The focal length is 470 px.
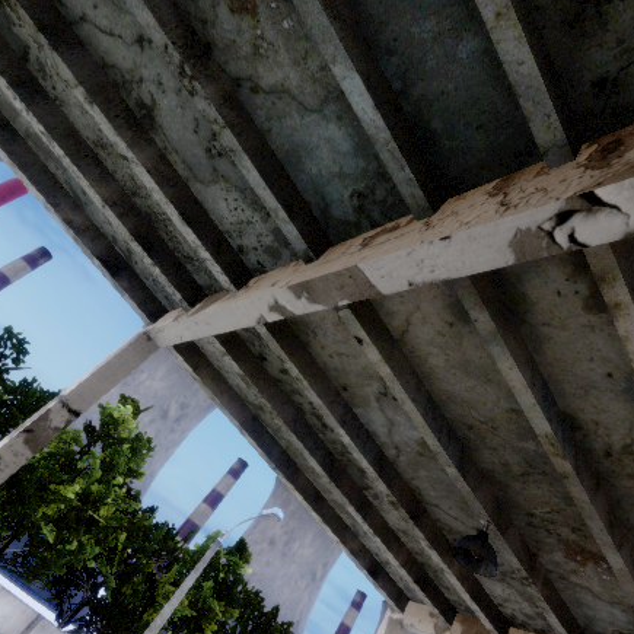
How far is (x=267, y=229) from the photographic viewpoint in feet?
15.5

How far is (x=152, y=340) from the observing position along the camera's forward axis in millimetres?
6578

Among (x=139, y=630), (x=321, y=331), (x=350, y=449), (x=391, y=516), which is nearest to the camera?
(x=321, y=331)

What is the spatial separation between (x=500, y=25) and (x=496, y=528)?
521cm

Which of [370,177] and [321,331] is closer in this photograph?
[370,177]

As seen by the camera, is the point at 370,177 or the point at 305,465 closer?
the point at 370,177

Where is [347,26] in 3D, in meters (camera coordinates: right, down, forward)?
(0.21, -1.89, 2.97)

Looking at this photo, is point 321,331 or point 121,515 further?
point 121,515

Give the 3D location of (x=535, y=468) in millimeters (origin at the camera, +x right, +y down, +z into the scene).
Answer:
(2368, 1629, 4859)

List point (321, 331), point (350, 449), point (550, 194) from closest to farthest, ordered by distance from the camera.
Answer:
point (550, 194) < point (321, 331) < point (350, 449)

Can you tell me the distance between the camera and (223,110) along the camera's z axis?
3.82 m

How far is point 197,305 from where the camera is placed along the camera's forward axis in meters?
5.88

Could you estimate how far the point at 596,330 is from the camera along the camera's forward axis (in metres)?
3.49

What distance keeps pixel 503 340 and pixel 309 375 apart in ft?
8.32

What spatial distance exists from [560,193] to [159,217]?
446cm

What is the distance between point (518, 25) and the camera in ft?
7.71

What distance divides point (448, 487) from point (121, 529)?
21.5 meters

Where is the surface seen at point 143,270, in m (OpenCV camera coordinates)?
(-2.26, -0.63, 6.43)

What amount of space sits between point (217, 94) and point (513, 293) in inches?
114

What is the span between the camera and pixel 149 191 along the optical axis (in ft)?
17.5

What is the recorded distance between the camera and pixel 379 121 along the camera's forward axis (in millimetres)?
3093

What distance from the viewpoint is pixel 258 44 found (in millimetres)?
3540

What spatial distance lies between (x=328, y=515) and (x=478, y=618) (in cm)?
315
